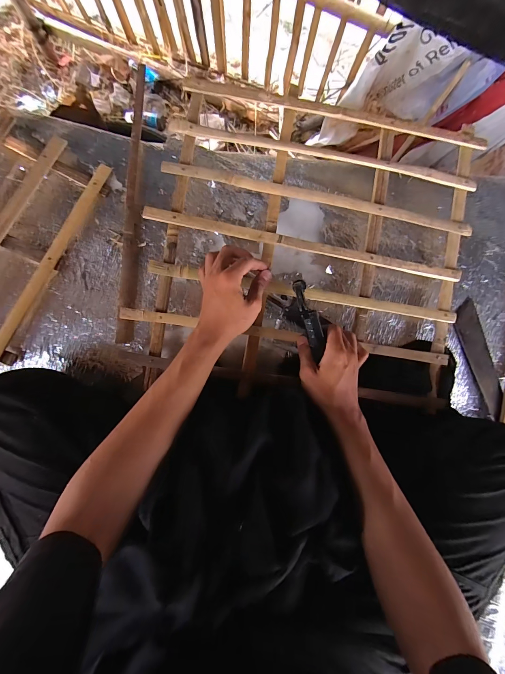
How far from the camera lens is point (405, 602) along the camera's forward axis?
313 millimetres

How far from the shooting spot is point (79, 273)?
0.505 m

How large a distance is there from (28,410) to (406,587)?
476 millimetres

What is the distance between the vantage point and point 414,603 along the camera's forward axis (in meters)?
0.308

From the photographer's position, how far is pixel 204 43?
1184mm

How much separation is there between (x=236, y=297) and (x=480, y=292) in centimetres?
46.0

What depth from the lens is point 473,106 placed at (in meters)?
0.755

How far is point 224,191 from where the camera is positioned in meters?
0.529

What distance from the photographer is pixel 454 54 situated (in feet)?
2.277

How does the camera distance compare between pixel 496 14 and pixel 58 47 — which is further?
pixel 58 47

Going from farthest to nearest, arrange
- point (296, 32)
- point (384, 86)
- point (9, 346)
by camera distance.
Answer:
point (296, 32) → point (384, 86) → point (9, 346)

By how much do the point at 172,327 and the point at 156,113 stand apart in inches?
50.13

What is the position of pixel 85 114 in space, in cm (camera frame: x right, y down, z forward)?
(-41.2, -54.8, 73.5)

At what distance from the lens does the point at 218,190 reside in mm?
528

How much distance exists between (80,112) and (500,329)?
1042 mm

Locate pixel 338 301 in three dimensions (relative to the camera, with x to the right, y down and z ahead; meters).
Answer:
(0.138, -0.058, 0.480)

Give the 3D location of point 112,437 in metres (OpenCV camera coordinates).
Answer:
(-0.154, 0.110, 0.326)

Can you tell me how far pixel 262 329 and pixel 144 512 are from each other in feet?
0.965

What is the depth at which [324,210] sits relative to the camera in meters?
0.526

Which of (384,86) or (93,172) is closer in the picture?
(93,172)

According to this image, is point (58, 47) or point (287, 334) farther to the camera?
point (58, 47)

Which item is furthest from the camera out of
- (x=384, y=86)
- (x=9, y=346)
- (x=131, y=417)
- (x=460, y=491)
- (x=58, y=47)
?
(x=58, y=47)

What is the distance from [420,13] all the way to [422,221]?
1.750 ft
